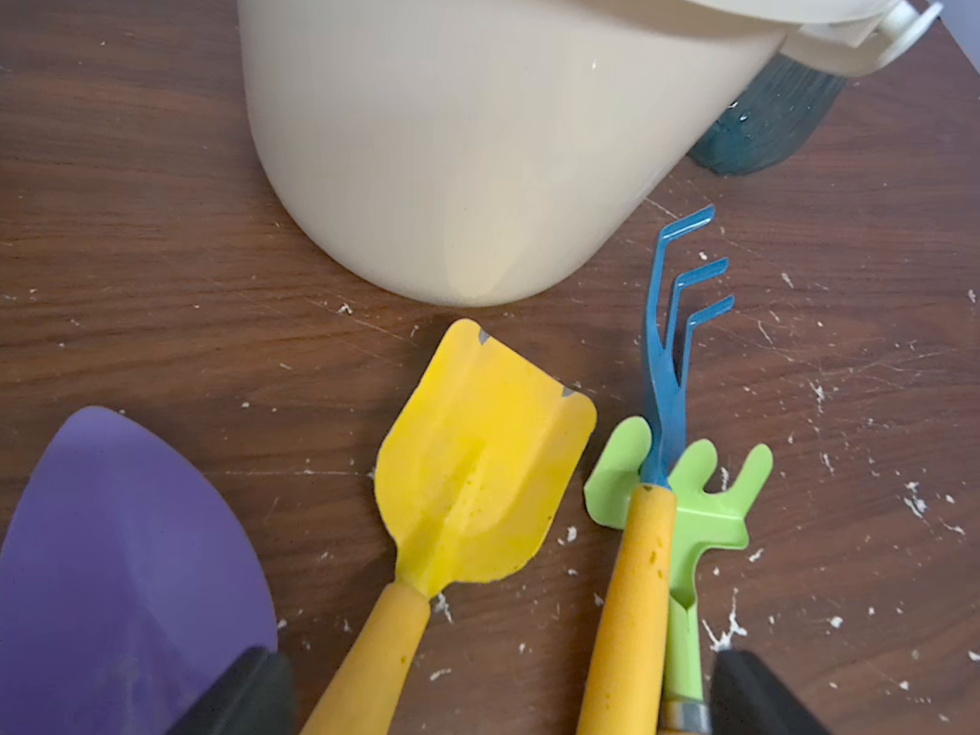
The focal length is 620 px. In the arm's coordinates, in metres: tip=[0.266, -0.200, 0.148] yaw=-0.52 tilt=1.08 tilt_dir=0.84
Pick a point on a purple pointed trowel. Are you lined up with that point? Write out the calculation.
Purple pointed trowel: at (131, 593)
Going straight down, the gripper lands at: (362, 689)
Offset right in the image: about -0.068 m
Offset up in the image: about 0.024 m
Image right, in the arm's axes = (cos(yaw), sin(yaw)) = (cos(-0.52), sin(-0.52)) = (0.868, -0.497)
Image up, in the arm's axes = (-sin(yaw), cos(yaw)) = (0.497, 0.868)
Move = offset right * image right + offset up * image up = -0.068 * (0.868, -0.497) + 0.024 * (0.497, 0.868) = (-0.047, 0.055) m
Goal = tip + move = (0.266, -0.200) + (-0.047, 0.055) = (0.219, -0.145) m
Length of the move = sqrt((-0.047)^2 + 0.055^2) = 0.072 m
Lined up (within 0.02 m)? 0.072 >= 0.02, so no
